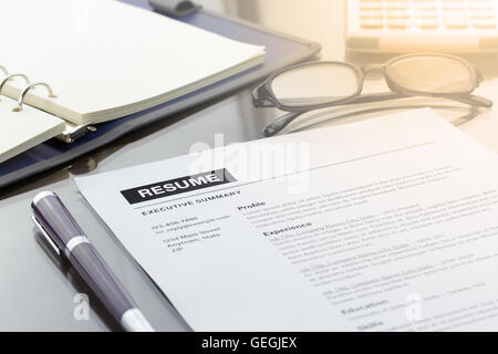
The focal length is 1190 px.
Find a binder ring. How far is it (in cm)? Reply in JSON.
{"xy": [30, 87], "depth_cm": 69.3}
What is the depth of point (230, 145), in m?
0.683
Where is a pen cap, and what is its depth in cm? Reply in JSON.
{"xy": [54, 218], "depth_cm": 59.3}
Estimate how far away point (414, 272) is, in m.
0.569
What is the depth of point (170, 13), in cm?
83.8
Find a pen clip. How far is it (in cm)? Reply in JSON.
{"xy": [45, 236], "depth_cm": 60.7}
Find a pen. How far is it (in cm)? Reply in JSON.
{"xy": [85, 259], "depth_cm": 57.2}
